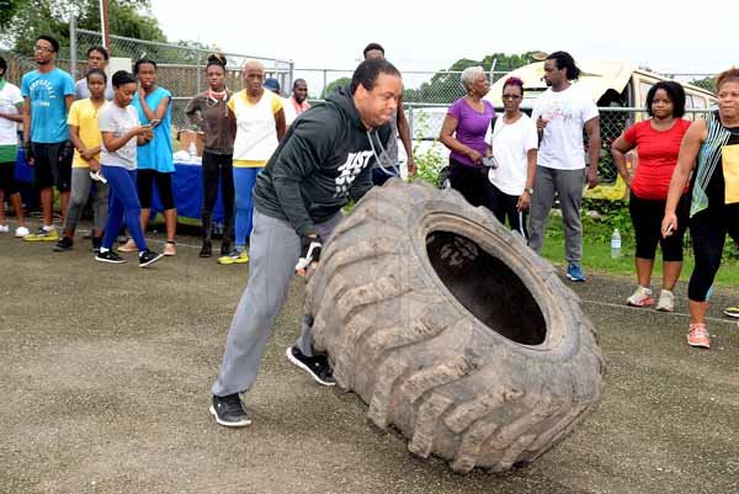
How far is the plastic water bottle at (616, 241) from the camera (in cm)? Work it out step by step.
Edge pixels: (616, 227), (616, 258)
True size ≈ 34.2 cm
Size in the image = 258 - 227 = 31 px
Focal length ≈ 810 px
Distance = focal length * true size / size in the image = 810 * 34.2 / 31 = 893.6 cm
